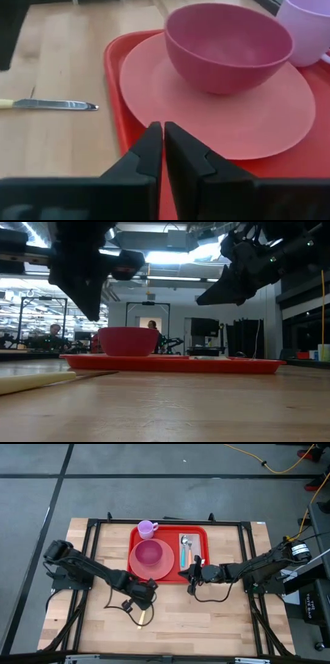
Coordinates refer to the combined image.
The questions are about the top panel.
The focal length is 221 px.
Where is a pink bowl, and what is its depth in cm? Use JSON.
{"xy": [226, 44], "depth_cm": 31.5}
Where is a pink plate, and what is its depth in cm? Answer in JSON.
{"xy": [253, 128], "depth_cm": 25.7}
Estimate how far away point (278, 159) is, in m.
0.236
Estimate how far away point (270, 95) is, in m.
0.293
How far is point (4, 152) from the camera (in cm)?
23.7
